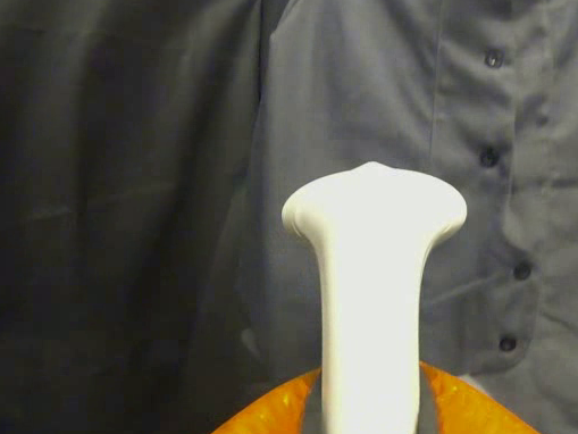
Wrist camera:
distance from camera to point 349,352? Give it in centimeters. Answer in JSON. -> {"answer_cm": 11.5}
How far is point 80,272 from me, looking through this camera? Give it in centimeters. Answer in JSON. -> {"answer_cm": 69.2}
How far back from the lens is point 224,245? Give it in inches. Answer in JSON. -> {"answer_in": 43.7}
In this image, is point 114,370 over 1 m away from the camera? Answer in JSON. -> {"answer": false}
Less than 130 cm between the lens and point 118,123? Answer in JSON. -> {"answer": true}
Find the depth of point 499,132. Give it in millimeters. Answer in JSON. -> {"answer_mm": 269}
